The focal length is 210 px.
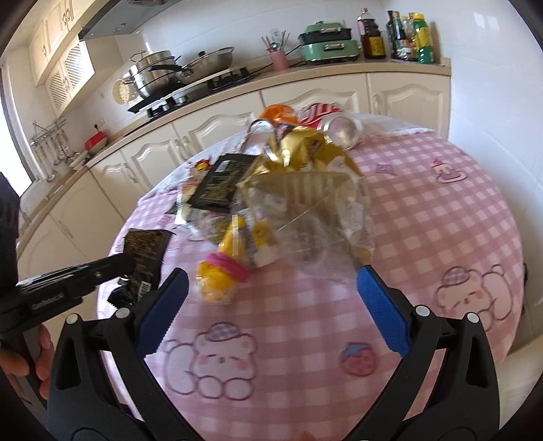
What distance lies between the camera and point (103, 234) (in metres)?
1.050

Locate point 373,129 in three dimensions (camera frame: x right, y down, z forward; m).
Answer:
(0.169, -0.134, 0.303)

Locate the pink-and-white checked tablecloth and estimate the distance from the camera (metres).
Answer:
(424,217), 0.156 metres

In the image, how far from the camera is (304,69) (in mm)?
646

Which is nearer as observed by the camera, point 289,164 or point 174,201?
point 289,164

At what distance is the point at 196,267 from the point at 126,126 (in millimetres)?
1788

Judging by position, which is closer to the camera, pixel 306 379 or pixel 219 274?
pixel 306 379

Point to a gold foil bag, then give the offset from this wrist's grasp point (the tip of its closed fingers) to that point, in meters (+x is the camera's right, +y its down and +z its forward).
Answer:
[299, 146], offset (0.020, -0.088, 0.035)

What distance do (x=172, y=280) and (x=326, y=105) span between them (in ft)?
1.053

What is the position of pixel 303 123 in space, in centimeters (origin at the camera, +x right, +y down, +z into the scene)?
(4.7, -13.2, 30.2)

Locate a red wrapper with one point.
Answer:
[319,112]

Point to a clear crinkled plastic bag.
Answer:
[305,210]

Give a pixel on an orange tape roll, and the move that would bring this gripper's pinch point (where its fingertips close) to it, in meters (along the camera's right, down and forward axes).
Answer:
(278, 114), offset (0.010, -0.214, 0.233)

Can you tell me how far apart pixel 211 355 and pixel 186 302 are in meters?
0.057

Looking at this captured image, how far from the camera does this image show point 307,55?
701 millimetres

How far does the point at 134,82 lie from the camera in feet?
2.705

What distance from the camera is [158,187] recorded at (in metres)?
0.358

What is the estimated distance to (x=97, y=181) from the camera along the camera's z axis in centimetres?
102.8

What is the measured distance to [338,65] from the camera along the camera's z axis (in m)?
0.580

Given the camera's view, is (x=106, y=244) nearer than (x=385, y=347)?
No

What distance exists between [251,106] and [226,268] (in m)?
0.719

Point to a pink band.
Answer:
[229,266]

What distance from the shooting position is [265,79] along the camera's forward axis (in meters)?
0.644
